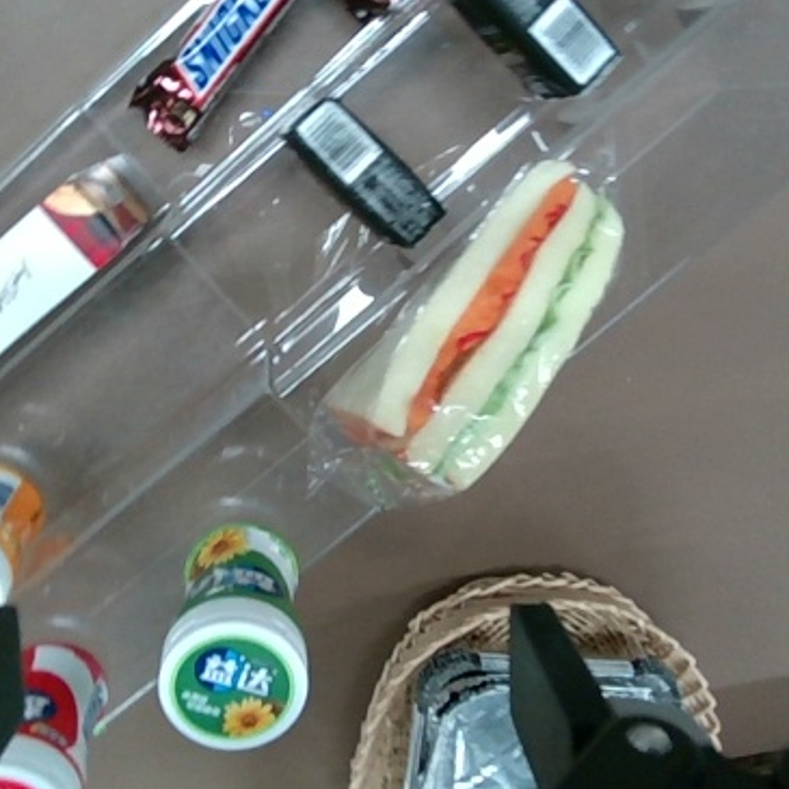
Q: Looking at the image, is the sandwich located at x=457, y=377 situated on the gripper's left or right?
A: right
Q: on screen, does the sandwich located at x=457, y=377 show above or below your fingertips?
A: above
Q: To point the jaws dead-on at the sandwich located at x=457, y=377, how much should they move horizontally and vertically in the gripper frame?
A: right: 53 mm, up: 20 mm
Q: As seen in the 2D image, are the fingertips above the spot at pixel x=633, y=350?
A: no
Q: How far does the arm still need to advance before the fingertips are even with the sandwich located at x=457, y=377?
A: 126 mm
